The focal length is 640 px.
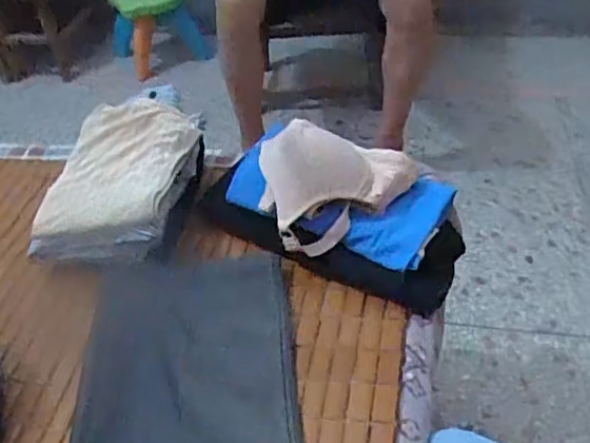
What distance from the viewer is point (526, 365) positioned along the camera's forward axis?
1155 mm

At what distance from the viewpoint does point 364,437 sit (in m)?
0.550

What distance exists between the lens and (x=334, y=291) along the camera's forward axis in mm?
689

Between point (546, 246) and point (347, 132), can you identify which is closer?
point (546, 246)

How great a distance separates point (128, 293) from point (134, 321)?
0.111 ft

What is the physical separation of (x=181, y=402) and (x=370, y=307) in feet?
0.710

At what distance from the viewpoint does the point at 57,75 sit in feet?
6.941

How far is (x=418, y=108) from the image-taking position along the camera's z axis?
5.163 feet

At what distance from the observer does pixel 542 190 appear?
1.489 meters

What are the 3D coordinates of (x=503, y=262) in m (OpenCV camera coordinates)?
(0.428, 0.083, 1.328)

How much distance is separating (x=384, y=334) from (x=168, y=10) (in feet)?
5.466

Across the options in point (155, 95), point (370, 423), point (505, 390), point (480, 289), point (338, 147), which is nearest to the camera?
point (370, 423)

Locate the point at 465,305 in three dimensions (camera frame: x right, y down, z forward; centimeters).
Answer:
(33.1, 16.3, 125.4)

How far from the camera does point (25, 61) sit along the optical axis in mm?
2118

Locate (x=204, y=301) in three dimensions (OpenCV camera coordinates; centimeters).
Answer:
(-9.6, 8.5, 67.5)

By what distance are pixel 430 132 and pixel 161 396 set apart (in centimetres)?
118.1

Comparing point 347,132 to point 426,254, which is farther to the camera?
point 347,132

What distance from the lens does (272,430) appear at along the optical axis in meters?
0.570

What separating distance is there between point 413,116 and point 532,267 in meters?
0.464

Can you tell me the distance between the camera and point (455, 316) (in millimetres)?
1238

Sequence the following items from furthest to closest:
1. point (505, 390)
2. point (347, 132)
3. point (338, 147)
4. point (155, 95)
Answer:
point (347, 132) → point (505, 390) → point (155, 95) → point (338, 147)

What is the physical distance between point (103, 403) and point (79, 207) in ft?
0.747
